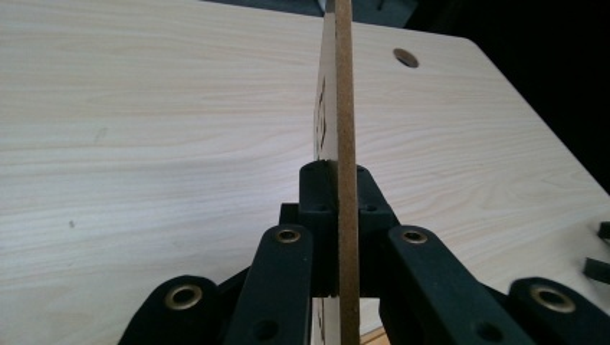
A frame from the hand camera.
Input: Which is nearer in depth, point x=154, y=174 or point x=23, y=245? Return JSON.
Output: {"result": "point x=23, y=245"}
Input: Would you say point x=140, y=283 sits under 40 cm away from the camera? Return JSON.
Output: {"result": true}
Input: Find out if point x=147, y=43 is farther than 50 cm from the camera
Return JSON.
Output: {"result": false}
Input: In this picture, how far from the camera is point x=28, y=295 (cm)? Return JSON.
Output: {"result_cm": 18.9}
